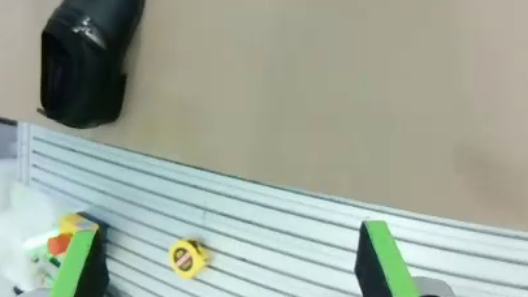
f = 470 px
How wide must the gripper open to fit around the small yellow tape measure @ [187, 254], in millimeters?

58 mm

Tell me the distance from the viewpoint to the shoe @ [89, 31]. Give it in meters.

0.525 m

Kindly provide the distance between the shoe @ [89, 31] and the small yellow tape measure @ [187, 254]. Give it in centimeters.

37.7 cm

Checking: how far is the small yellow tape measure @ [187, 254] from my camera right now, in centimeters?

70.2 cm

